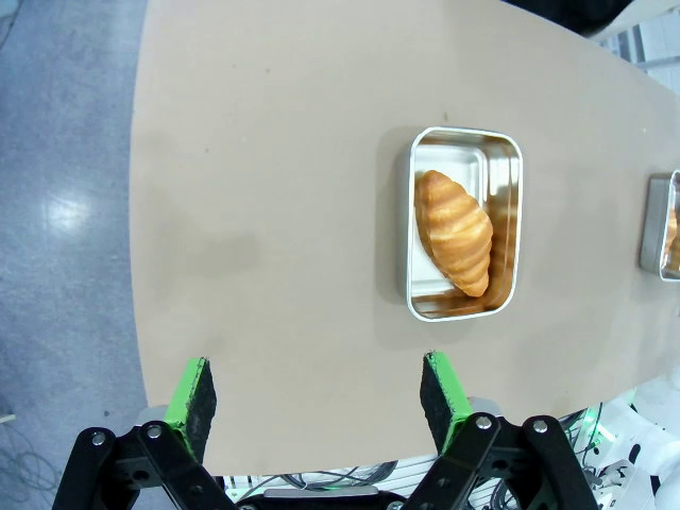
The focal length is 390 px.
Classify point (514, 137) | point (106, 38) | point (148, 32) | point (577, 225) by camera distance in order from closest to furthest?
1. point (148, 32)
2. point (514, 137)
3. point (577, 225)
4. point (106, 38)

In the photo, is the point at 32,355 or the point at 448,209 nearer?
the point at 448,209

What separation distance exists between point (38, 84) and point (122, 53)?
0.351 meters

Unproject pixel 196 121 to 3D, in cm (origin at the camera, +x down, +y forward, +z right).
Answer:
(-13.6, 33.8, -13.0)

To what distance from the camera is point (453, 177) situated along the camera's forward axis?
1.316 feet

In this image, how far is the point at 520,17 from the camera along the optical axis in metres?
0.382

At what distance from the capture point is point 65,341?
1172 millimetres

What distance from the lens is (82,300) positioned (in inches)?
45.90

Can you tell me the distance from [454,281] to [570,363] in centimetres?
29.4

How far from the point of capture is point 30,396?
3.830 ft

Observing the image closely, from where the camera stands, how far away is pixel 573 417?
2.370ft

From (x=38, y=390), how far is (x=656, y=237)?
6.305 feet

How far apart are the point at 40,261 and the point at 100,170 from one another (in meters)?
0.405

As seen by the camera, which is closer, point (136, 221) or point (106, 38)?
point (136, 221)

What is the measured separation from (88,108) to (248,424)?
120.9cm

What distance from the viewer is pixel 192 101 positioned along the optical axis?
13.12 inches

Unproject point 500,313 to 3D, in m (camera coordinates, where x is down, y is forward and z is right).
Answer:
(0.064, 0.456, 0.214)

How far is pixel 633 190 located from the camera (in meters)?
0.475

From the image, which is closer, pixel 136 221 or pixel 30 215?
pixel 136 221

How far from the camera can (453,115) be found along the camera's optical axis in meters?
0.390

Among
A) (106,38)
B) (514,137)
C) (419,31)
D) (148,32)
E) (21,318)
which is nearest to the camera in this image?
(148,32)

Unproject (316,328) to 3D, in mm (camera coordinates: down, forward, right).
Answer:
(70, 406, -17)

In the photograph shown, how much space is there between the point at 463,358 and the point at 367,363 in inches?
5.08
